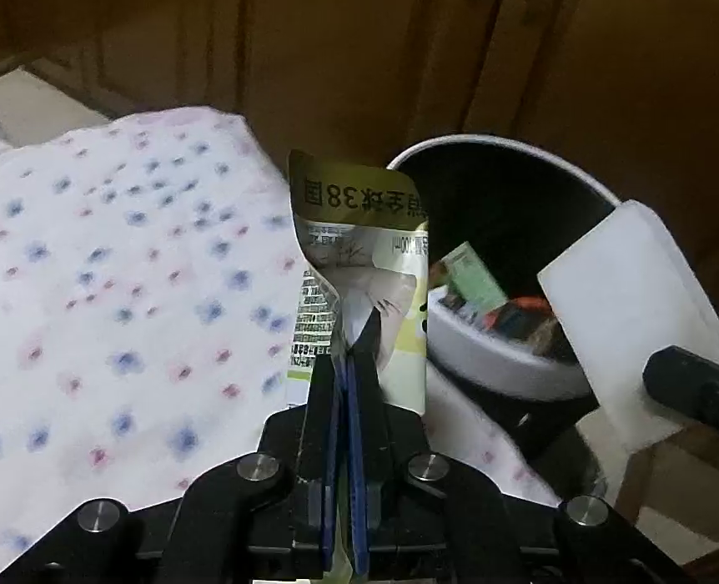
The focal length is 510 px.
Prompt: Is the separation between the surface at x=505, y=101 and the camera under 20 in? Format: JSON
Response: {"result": false}

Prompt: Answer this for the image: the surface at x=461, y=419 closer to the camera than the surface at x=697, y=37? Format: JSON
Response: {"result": true}

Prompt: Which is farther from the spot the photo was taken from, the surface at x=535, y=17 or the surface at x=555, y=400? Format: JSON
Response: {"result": "surface at x=535, y=17"}

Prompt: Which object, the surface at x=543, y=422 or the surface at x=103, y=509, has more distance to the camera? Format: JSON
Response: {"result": "surface at x=543, y=422"}

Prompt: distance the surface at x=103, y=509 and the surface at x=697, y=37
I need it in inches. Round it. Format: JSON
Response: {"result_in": 24}

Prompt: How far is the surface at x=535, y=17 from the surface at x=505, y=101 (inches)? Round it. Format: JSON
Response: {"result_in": 5}

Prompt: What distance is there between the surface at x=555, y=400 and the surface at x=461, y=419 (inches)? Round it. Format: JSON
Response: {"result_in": 2}

